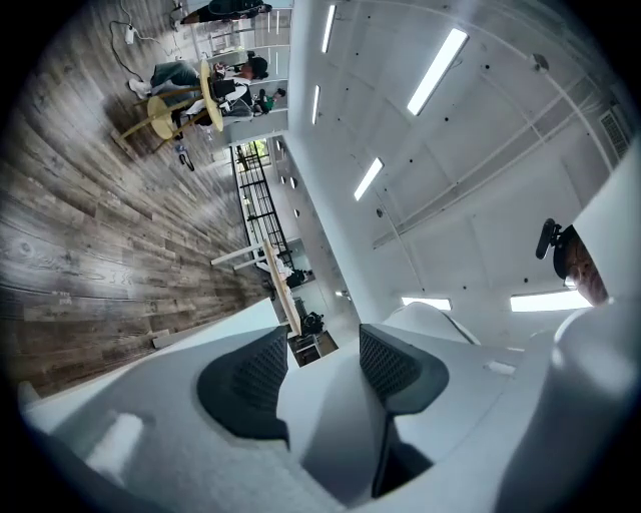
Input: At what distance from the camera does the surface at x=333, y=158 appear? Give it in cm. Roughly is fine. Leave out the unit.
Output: 462
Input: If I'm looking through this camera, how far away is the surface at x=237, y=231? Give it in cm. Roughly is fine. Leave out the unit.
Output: 298
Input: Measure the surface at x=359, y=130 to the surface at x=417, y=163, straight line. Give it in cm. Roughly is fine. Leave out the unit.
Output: 206
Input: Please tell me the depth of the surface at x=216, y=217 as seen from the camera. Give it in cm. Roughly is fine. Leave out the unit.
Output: 201
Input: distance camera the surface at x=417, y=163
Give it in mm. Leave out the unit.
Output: 2198
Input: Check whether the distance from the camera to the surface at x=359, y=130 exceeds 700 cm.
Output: no
